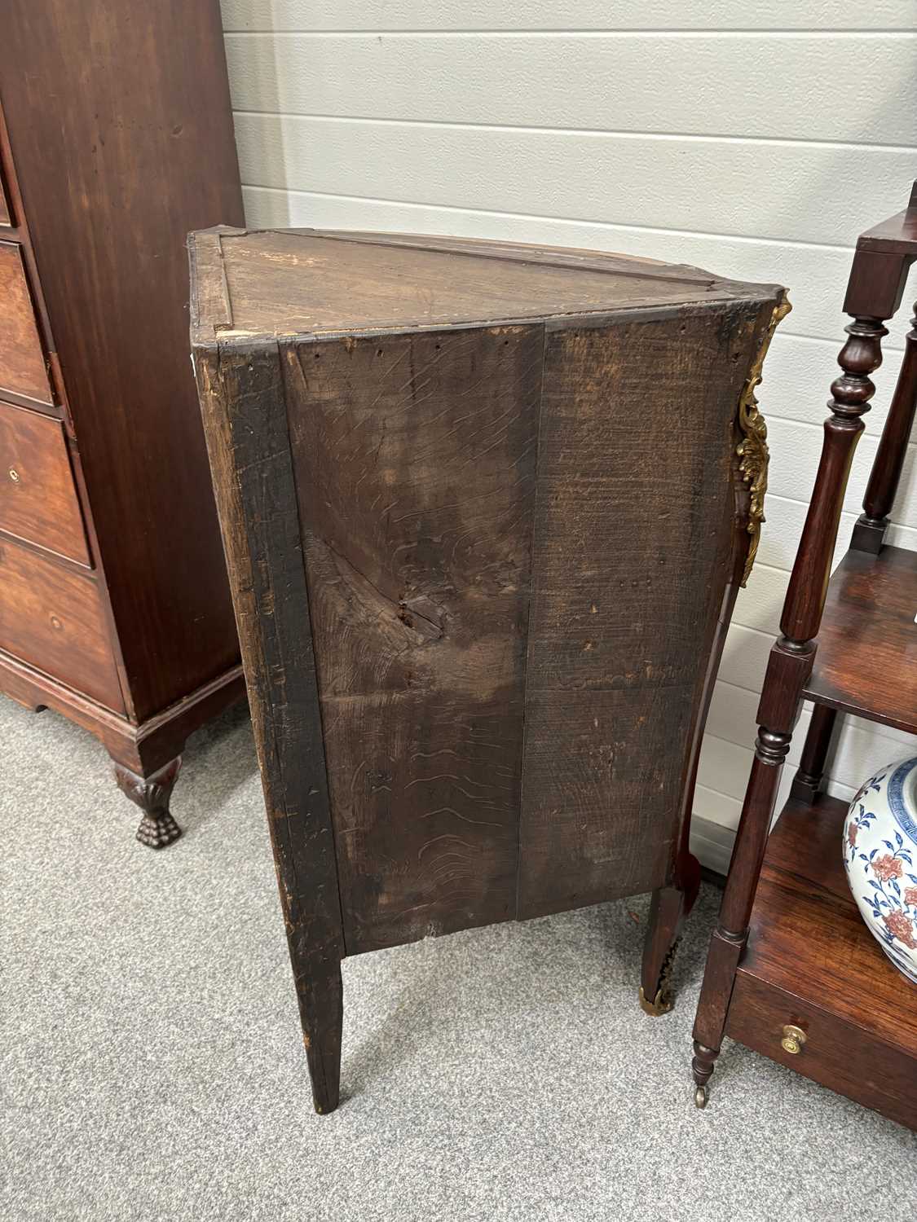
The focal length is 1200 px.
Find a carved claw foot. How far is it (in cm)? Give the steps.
Location: (152, 802)
Endpoints: (147, 777), (163, 847)
Size in the image = √((163 - 147)² + (847 - 777)²) = 72 px
True size ≈ 12.2 cm
Depth = focal length × true size / size in the image = 1200 × 12.2 / 72 = 203.3 cm
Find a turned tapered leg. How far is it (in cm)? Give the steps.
Location: (784, 689)
Endpoints: (698, 1105), (857, 256)
Size in the image = √((857 - 698)² + (1105 - 256)²) = 864 px
True size ≈ 95.1 cm
Depth = focal length × true size / size in the image = 1200 × 95.1 / 864 = 132.1 cm
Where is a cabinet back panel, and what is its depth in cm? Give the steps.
Location: (417, 613)
Endpoints: (417, 335), (422, 936)
Size in the image = √((422 - 417)² + (936 - 335)²) = 601 px
True size ≈ 63.0 cm
Depth = focal length × true size / size in the image = 1200 × 63.0 / 601 = 125.8 cm
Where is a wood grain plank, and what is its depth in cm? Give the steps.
Location: (281, 674)
Endpoints: (239, 349), (330, 1107)
Size in the image = √((330 - 239)² + (1107 - 349)²) = 763 px
True size ≈ 79.1 cm
Depth = focal length × true size / size in the image = 1200 × 79.1 / 763 = 124.4 cm
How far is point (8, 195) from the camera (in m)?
1.591
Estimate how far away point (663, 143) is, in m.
1.595
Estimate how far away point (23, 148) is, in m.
1.568
